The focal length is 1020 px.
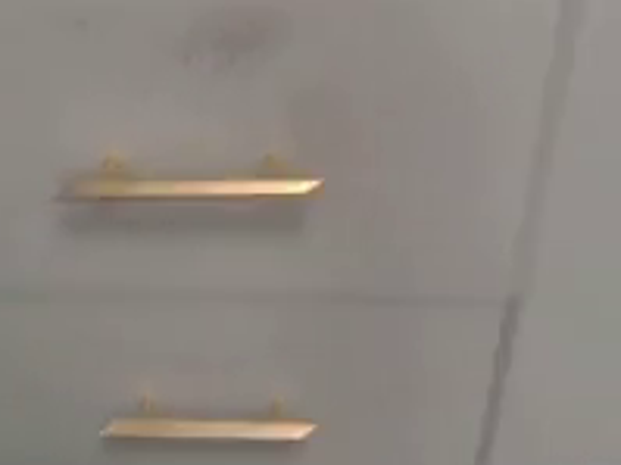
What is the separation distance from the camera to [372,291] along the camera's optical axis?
25.11 inches

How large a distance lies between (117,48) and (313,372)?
0.270 m

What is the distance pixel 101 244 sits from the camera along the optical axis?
61.6 cm

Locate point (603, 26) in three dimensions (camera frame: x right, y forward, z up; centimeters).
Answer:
(14.4, 51.8, 10.2)

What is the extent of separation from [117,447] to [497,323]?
29.6cm

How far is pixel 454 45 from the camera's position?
52.6cm

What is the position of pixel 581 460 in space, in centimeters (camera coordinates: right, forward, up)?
(19.1, 74.3, -16.2)

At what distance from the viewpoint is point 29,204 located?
59.7cm

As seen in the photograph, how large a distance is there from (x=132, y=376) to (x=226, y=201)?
17.4cm

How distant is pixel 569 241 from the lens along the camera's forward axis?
610 millimetres

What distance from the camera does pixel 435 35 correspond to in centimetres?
52.2

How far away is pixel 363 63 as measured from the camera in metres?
0.533

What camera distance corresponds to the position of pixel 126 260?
625 mm

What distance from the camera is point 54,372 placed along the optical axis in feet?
2.280

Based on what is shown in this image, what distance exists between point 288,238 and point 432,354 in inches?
5.30

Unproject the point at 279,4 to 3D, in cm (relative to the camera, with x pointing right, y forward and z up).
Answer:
(-1.7, 51.0, 11.4)
